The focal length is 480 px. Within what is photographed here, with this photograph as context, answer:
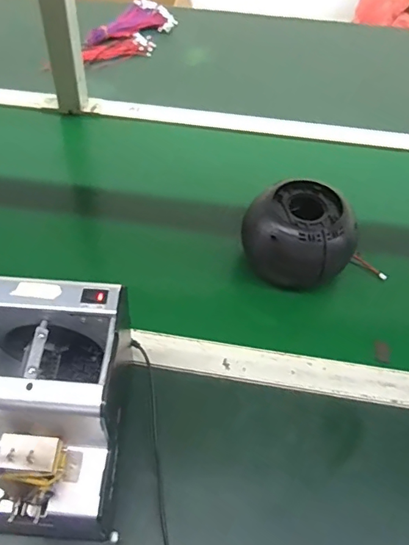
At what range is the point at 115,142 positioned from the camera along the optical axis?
82.0 cm

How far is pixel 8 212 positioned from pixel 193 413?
50.2cm

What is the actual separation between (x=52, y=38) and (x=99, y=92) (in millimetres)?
155

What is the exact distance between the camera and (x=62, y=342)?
1.424 feet

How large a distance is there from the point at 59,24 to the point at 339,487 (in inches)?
27.28

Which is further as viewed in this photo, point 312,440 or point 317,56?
point 317,56

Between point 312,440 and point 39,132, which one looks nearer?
point 312,440

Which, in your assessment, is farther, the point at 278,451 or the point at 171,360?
the point at 171,360

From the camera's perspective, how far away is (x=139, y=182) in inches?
32.94

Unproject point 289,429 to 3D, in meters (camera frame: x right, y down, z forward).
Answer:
(0.083, 0.156, 0.471)

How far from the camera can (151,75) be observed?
911 millimetres

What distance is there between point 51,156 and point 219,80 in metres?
0.350

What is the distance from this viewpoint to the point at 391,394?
0.507 meters

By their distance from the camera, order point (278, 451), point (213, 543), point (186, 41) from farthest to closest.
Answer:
point (186, 41), point (278, 451), point (213, 543)

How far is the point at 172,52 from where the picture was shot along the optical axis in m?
0.960

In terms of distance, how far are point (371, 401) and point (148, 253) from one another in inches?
19.30

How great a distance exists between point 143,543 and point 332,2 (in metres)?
2.588

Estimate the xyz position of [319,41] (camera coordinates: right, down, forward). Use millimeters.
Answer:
(229, -461, 1016)

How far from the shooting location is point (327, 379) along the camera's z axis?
1.678ft

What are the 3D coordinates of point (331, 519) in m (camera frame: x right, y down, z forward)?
(0.111, 0.218, 0.416)

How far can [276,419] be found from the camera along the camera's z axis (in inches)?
18.84

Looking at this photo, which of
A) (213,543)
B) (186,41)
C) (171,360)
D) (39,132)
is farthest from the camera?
(186,41)

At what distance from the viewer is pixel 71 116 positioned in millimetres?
808
